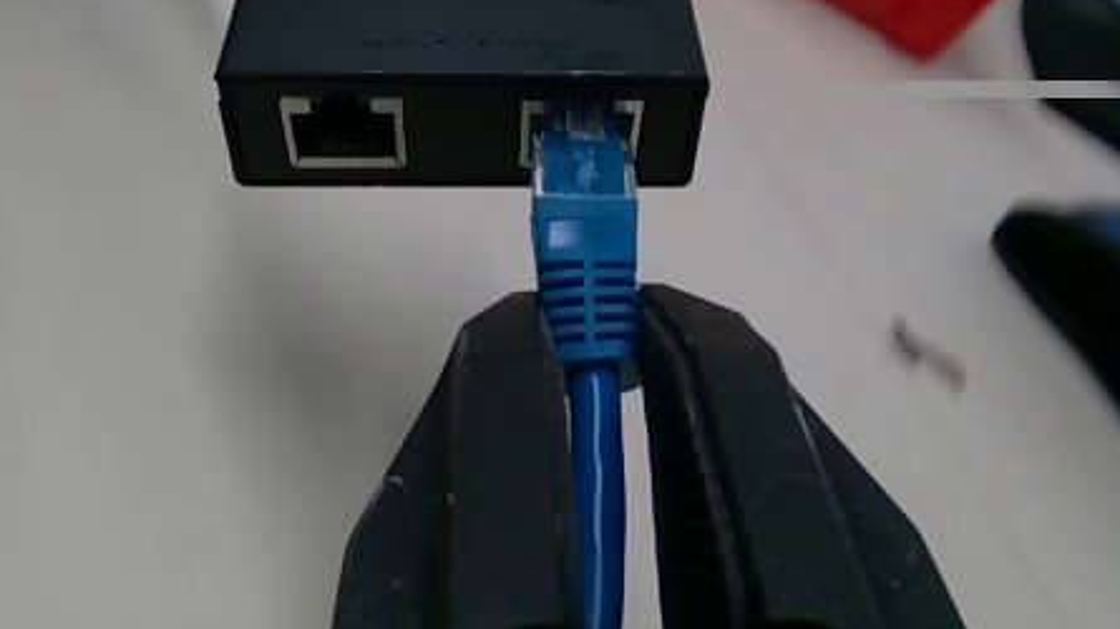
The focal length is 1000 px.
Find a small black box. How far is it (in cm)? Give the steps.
Location: (416, 6)
Edge pixels: (230, 27), (695, 27)
Size in the image = 695 - 230 = 465 px
True size: about 5.6 cm
Depth = focal length * true size / size in the image = 1000 * 5.6 / 465 = 12.0 cm
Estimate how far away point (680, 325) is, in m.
0.085
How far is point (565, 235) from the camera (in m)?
0.102
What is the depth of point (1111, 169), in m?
0.381
